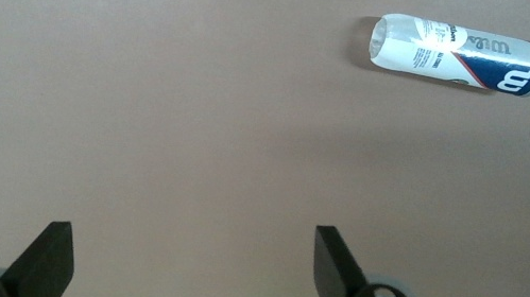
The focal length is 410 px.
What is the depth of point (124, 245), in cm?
67.6
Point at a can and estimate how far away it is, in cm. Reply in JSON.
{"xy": [442, 51], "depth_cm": 52.4}
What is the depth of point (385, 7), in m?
0.590
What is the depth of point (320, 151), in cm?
63.2
